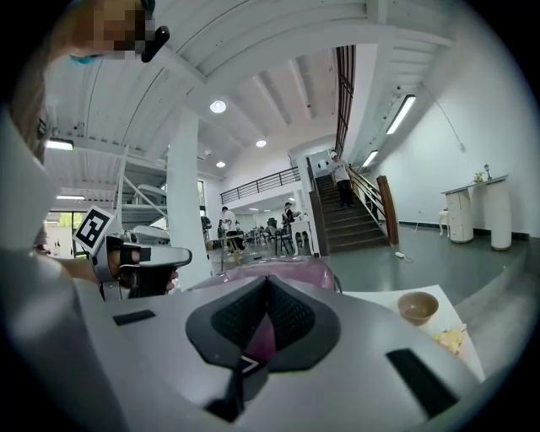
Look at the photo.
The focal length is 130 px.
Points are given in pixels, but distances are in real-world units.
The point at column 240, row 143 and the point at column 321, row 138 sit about 473 cm from each other.
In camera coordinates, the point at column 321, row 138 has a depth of 604 cm.
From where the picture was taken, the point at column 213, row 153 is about 693 cm away.
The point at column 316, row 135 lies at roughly 603 cm from the camera.
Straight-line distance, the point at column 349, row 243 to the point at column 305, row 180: 159 cm.
